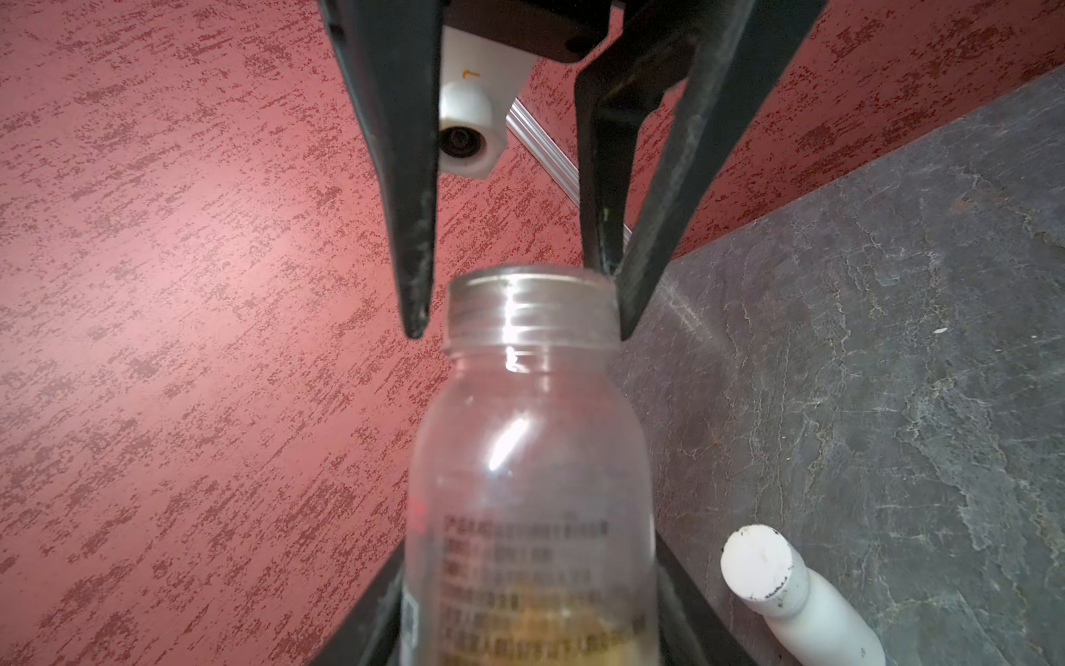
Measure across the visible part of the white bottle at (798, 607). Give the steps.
True span: about 3.1 cm
Edges: (773, 632), (827, 581)
Span in the image = sqrt((827 - 773)^2 + (632 - 581)^2) = 74 px
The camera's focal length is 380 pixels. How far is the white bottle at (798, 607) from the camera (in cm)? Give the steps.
Depth = focal length * true span / span in the image = 380 * 3.1 / 74 = 15.9 cm
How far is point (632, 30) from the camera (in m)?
0.10
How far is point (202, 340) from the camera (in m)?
0.43
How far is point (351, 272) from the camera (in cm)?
52.4
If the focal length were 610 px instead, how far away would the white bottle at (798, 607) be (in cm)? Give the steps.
Depth = focal length * true span / span in the image = 610 * 3.1 / 74 = 25.6 cm
